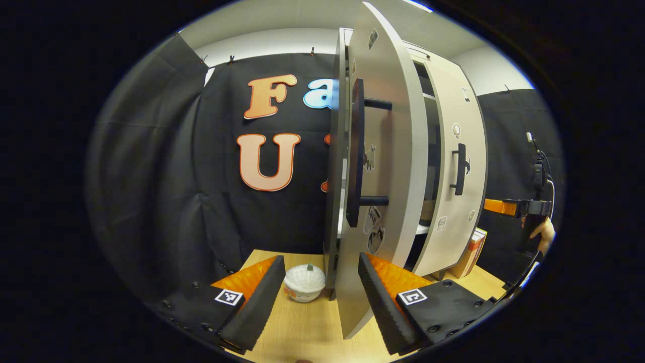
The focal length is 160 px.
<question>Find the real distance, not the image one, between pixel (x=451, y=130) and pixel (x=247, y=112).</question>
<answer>34.2 inches</answer>
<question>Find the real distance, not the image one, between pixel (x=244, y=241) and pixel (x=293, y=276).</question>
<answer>21.3 inches</answer>
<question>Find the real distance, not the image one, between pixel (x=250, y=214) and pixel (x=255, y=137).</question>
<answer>17.7 inches</answer>
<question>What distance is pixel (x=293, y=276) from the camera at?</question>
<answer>16.6 inches</answer>
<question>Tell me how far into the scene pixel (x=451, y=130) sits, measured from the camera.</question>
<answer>11.3 inches</answer>
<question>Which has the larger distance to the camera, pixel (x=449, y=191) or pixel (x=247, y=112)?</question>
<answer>Pixel (x=247, y=112)</answer>
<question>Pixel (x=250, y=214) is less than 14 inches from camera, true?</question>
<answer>No</answer>
